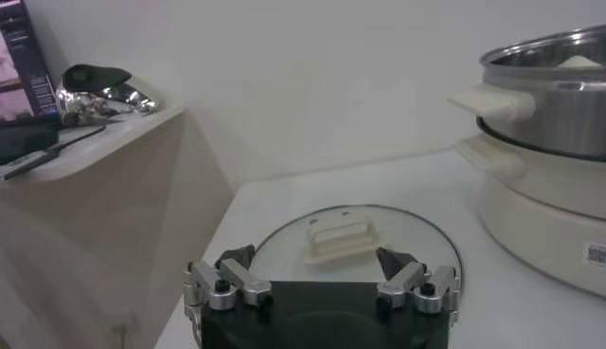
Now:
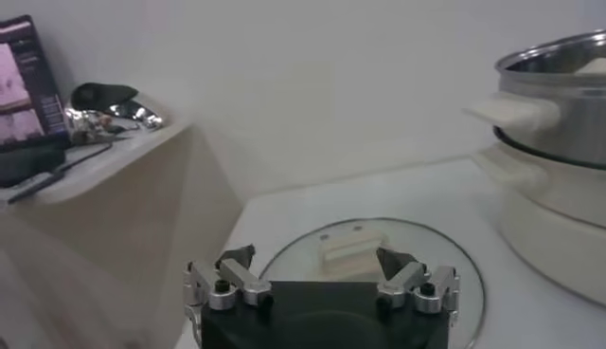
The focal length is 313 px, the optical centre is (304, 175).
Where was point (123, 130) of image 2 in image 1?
[116, 113]
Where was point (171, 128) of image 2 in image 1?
[165, 113]
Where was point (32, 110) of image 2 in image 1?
[22, 90]
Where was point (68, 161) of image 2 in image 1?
[62, 141]
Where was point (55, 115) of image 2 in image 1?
[45, 96]
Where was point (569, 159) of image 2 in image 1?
[542, 148]
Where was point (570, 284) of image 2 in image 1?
[539, 265]
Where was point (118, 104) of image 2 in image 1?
[112, 87]
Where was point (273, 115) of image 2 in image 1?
[266, 102]
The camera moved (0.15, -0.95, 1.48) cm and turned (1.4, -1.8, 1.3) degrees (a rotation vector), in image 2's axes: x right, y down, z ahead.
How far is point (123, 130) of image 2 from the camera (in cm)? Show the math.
Same point in image 1: (116, 113)
Lens distortion: small
Without the rotation = (116, 113) rotated by (-1.4, 1.8, -1.3) degrees = (129, 126)
Disparity in x = 129 - 123 = 6 px, too small to triangulate
Estimated depth ~ 59.9 cm
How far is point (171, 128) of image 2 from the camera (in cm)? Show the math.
Same point in image 1: (165, 113)
Lens distortion: small
Without the rotation = (165, 113) rotated by (-1.4, 1.8, -1.3) degrees = (176, 125)
Disparity in x = 176 - 171 = 5 px, too small to triangulate
Estimated depth ~ 60.3 cm
